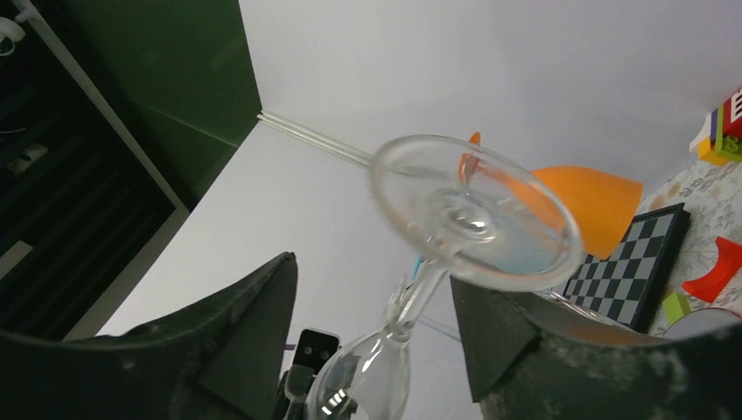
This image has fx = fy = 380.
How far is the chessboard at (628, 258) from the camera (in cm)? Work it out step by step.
Physical span ~ 18.8 cm
Opposite edges: (604, 314), (649, 212)
Apparent span = sqrt((649 - 604)**2 + (314 - 212)**2) = 111 px
Depth = focal length * physical span / apparent span = 380 * 18.8 / 111 = 64.4 cm
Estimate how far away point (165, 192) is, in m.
2.325
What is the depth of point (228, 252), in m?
0.933
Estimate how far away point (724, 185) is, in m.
0.518
